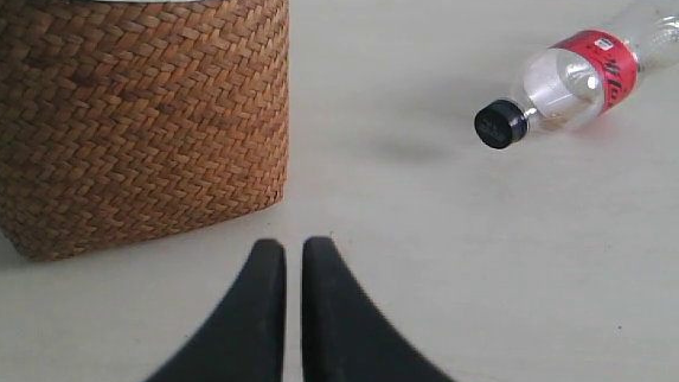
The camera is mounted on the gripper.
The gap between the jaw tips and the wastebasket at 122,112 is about 18.2 centimetres.
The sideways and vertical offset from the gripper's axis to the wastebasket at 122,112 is 8.2 centimetres to the left and 2.2 centimetres down.
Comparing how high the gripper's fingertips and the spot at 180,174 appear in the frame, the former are lower.
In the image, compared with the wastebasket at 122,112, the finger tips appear lower.
